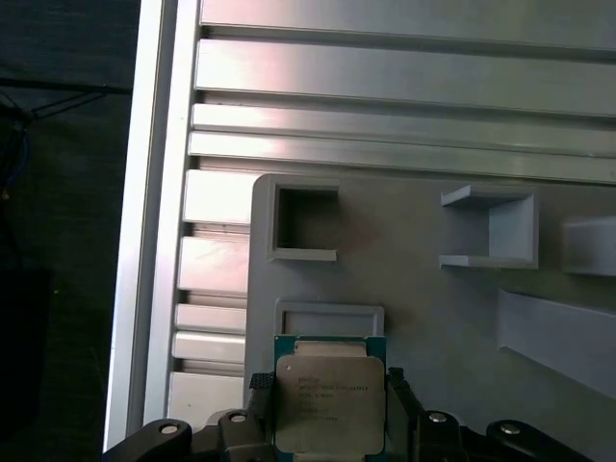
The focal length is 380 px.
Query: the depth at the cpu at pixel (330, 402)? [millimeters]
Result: 147 millimeters
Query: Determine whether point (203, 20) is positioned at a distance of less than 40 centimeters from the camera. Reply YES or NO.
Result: YES
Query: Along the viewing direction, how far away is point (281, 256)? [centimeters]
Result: 17.8 centimeters
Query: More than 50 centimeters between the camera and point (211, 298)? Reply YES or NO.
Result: NO
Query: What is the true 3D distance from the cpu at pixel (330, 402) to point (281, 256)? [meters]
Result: 0.066 meters
